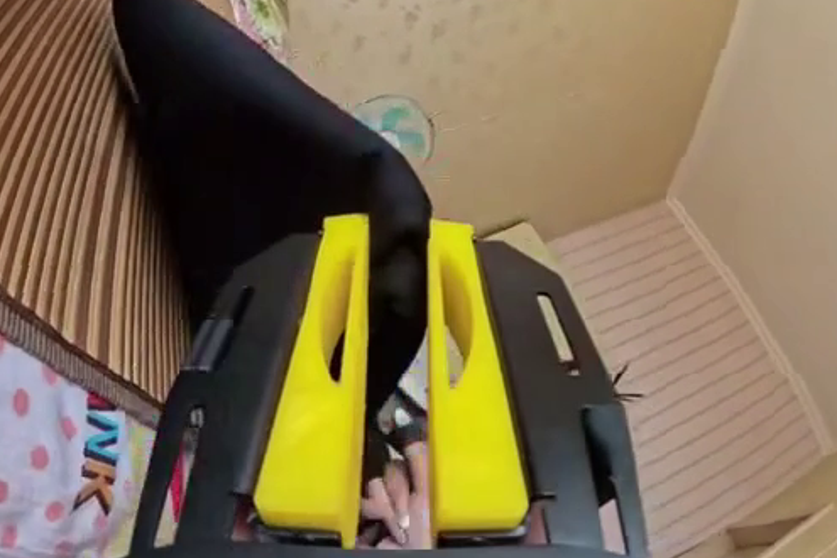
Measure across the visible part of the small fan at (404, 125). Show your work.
True size ≈ 37.0 cm
Endpoints: (372, 99), (431, 146)
Apparent size = √((431 - 372)² + (146 - 99)²) = 75 px
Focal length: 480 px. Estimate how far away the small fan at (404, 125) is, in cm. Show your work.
Distance from the camera = focal length · true size / apparent size = 480 · 37.0 / 75 = 236.8 cm
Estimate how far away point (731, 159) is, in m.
3.24
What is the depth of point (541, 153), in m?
3.19
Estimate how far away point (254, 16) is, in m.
1.47
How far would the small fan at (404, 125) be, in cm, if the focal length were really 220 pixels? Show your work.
Distance from the camera = focal length · true size / apparent size = 220 · 37.0 / 75 = 108.5 cm
